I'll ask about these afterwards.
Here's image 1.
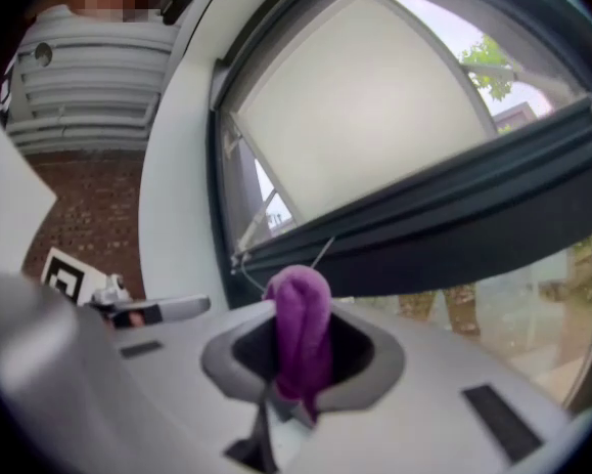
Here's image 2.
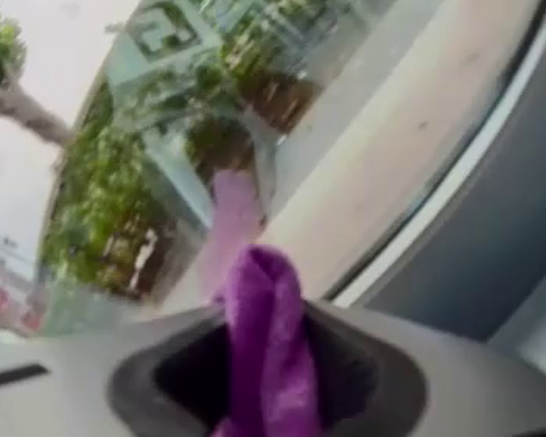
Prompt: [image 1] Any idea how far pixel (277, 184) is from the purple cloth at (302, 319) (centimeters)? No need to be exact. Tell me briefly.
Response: roughly 68 cm

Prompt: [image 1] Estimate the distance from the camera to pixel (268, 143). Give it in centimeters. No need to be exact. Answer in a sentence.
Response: I'd estimate 62 cm.

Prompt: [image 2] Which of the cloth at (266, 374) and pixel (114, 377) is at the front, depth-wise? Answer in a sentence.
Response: Pixel (114, 377) is closer.

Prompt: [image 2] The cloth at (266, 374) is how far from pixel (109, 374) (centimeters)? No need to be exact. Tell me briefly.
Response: About 6 cm.

